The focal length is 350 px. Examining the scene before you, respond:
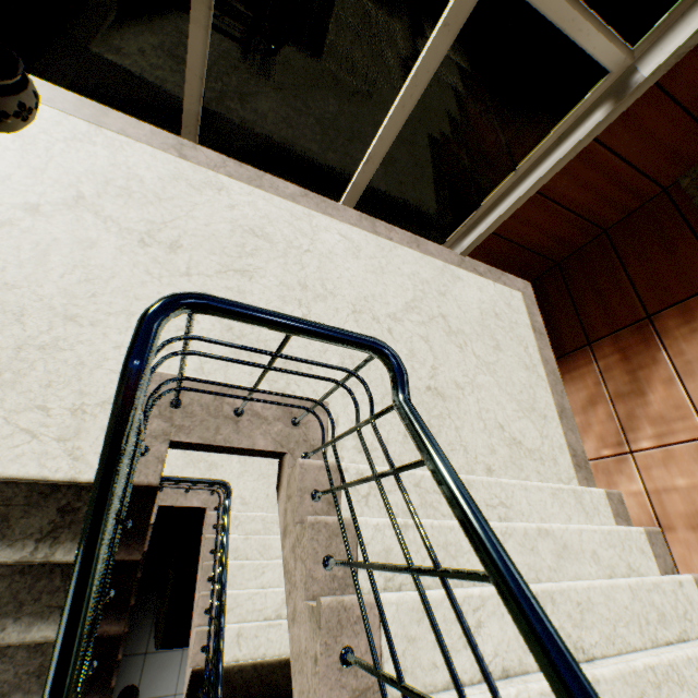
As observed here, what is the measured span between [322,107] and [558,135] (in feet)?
6.10

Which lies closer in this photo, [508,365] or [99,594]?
[99,594]

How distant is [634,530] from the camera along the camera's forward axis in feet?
7.83

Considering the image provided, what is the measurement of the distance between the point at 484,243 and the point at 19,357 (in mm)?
3624

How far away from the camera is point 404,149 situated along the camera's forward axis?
2.86m

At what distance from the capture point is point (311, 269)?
2600 millimetres

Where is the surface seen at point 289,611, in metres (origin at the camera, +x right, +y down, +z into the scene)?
(-0.25, 1.08, 1.44)

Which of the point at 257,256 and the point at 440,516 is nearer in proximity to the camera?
the point at 440,516

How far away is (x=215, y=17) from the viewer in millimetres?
2145

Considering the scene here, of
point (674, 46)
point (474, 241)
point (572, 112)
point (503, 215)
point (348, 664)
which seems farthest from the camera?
point (474, 241)

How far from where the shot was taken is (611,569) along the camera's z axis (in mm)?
2131

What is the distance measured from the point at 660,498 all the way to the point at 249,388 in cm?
305

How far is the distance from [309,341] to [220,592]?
253cm

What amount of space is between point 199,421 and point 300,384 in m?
0.61

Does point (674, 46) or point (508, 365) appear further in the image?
point (508, 365)

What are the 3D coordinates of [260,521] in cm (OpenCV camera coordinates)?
(-120, 233, 470)

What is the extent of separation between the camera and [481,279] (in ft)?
11.8

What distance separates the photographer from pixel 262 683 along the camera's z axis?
3.32 metres

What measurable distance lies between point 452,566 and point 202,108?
3.37 m

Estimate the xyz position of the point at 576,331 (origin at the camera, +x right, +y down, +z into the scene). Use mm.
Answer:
(2223, -176, 3412)

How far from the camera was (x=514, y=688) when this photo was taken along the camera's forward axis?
1.21m

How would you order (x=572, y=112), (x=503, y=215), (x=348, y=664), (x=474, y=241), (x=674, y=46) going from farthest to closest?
(x=474, y=241) → (x=503, y=215) → (x=572, y=112) → (x=674, y=46) → (x=348, y=664)

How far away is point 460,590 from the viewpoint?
4.79 ft
